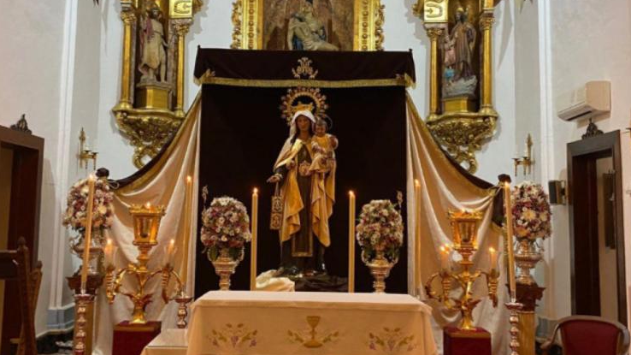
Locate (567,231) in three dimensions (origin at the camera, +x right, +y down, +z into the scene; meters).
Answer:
(2.95, 0.63, 8.13)

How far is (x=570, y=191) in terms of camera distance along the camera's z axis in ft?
26.3

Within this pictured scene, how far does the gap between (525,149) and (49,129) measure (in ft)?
20.4

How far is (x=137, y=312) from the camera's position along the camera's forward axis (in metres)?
6.80

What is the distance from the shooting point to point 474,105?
9.76 m

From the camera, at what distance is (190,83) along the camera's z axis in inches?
400

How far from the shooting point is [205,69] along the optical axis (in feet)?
25.2

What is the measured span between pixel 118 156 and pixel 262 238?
289cm

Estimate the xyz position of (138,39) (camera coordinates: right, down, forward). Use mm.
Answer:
(-2573, -1995, 9805)

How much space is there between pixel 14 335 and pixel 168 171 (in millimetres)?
2539

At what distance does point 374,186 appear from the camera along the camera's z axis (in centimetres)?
793

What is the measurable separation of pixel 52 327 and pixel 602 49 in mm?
7043

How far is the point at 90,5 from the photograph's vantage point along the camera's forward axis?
927 cm

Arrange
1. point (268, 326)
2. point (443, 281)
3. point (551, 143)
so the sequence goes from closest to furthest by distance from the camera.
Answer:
point (268, 326)
point (443, 281)
point (551, 143)

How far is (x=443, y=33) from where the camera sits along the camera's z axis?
9990mm

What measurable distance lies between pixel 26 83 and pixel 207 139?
213 centimetres

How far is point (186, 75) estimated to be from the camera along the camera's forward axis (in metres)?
10.1

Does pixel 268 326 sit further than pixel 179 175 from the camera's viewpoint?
No

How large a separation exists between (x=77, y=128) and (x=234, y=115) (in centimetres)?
236

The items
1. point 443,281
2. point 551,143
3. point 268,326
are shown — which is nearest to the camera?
point 268,326

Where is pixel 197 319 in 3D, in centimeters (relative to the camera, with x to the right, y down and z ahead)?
(-77, 92, 447)

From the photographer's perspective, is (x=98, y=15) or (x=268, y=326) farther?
(x=98, y=15)
